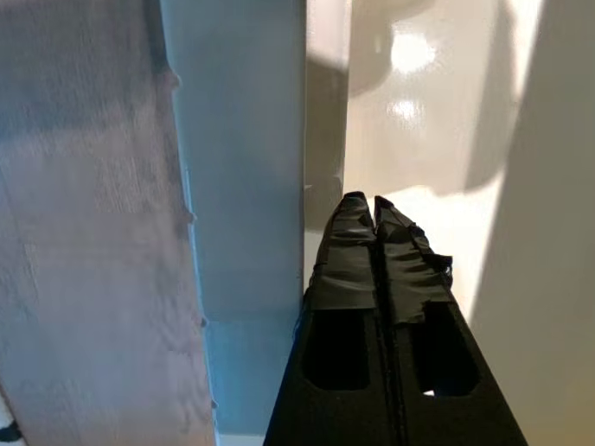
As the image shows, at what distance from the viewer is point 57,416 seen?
71.9 cm

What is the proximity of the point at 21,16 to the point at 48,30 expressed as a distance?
0.023 metres

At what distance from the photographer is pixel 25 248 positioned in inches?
23.12

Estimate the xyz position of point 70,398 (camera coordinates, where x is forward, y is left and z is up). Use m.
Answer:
(0.704, 0.286, -0.222)

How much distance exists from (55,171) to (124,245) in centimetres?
9.9

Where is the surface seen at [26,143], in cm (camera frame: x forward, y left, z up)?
(53.0, 25.1, 7.3)

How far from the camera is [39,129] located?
52.3cm

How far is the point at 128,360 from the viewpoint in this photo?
67.5 centimetres

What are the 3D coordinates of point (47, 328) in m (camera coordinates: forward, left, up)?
(0.643, 0.285, -0.121)

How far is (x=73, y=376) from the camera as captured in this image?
0.684m

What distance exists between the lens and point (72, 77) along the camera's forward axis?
50.0cm

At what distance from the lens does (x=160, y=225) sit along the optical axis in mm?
578

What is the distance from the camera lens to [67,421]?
28.56 inches

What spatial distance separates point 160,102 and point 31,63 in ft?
0.364

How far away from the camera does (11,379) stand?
2.237 ft

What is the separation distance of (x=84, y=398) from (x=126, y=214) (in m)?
0.285
